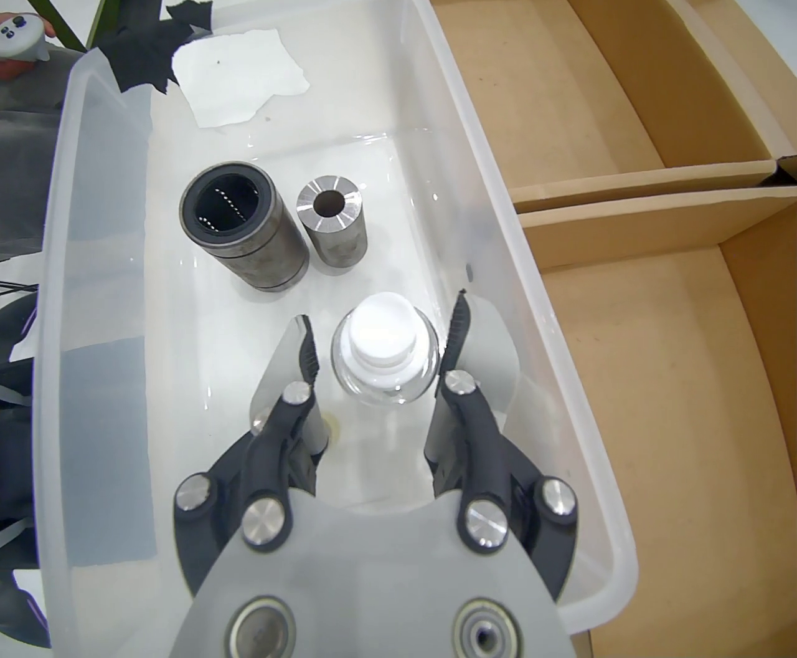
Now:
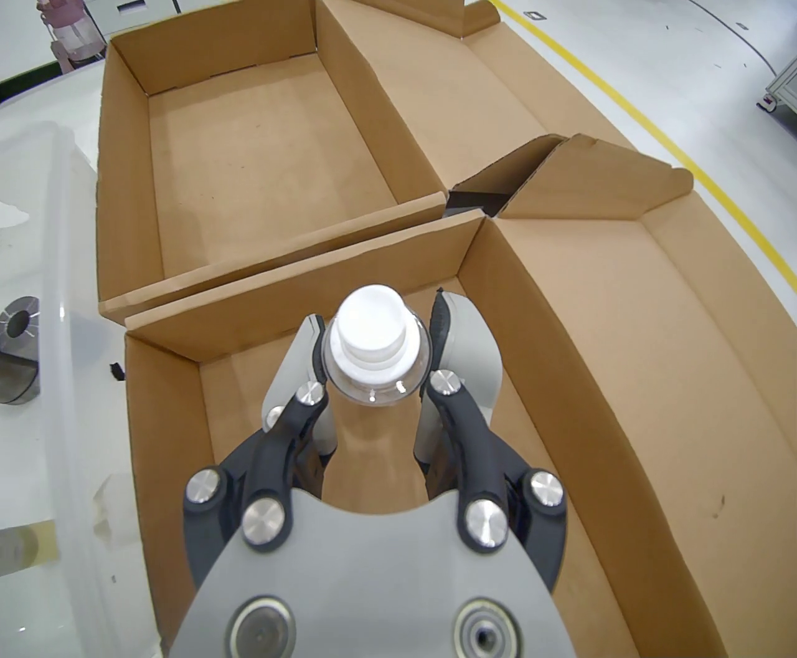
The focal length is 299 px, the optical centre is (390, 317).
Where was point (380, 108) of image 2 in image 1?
[677, 55]
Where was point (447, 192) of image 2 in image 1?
[775, 161]
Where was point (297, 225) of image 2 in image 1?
[561, 158]
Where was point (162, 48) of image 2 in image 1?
out of view
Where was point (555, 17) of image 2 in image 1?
out of view
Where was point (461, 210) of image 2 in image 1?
[778, 183]
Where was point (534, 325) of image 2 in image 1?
out of view
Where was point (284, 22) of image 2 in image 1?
out of view
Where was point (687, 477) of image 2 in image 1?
out of view
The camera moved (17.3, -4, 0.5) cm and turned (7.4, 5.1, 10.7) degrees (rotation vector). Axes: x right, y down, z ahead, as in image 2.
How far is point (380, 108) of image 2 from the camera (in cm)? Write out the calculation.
In image 1: (677, 55)
Lens distortion: too large to triangulate
Depth ≈ 23.7 cm
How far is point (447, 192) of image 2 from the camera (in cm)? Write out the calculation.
In image 1: (775, 161)
Lens distortion: too large to triangulate
Depth ≈ 18.5 cm
